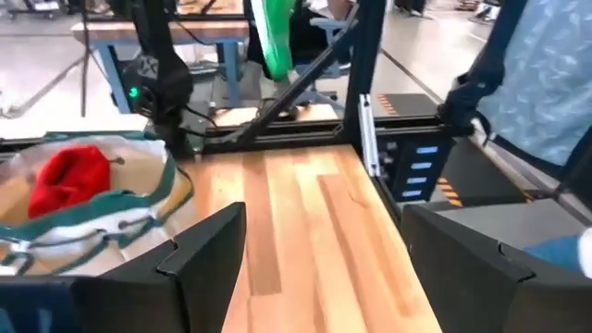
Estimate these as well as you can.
Between point (448, 212) and point (30, 23), the greater distance from the camera belongs to point (30, 23).
The photo places the bag near (139, 208) at a depth of 31.4 cm.
Along the camera's viewing axis, point (550, 117) is 207.5 cm out.
Point (129, 143) has a depth from the camera of 37.4 cm.
From the viewpoint of this photo, point (108, 181) is 35.8 cm away.
